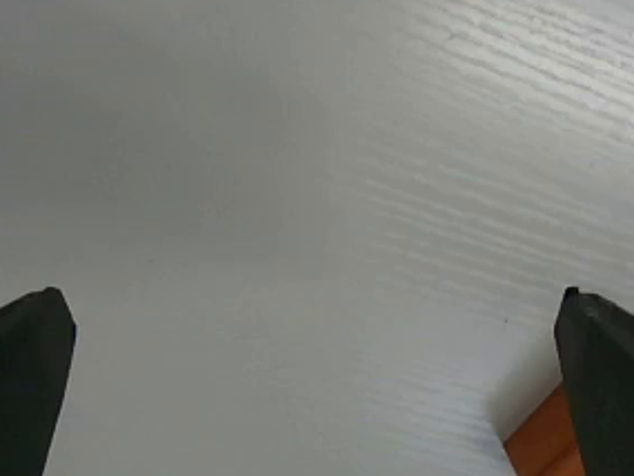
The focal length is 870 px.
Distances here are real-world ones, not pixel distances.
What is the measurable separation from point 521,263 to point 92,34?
15.8 cm

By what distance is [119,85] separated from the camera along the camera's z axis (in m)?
0.270

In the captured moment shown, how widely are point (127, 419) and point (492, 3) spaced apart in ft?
0.608

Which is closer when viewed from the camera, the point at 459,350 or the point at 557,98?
the point at 557,98

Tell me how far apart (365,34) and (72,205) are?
10.8cm

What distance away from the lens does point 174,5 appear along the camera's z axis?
263 millimetres

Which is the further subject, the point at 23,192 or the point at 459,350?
the point at 459,350

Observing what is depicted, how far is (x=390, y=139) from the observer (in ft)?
0.919

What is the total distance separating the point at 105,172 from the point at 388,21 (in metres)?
0.101

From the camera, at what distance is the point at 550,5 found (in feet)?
0.884

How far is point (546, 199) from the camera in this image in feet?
0.950

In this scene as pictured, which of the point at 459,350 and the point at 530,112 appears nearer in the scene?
the point at 530,112

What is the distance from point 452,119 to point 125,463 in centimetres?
16.5

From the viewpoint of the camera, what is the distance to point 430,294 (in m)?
0.298

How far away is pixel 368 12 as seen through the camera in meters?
0.267

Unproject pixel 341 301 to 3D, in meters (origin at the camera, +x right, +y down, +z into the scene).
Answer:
(0.008, 0.021, 0.297)

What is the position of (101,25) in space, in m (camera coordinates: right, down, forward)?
(-0.065, -0.065, 0.264)

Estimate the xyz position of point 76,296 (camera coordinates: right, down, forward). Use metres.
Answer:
(-0.079, 0.019, 0.291)

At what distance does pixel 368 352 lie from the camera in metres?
0.303

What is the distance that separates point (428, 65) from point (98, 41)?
102 mm

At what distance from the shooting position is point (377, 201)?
0.286 m
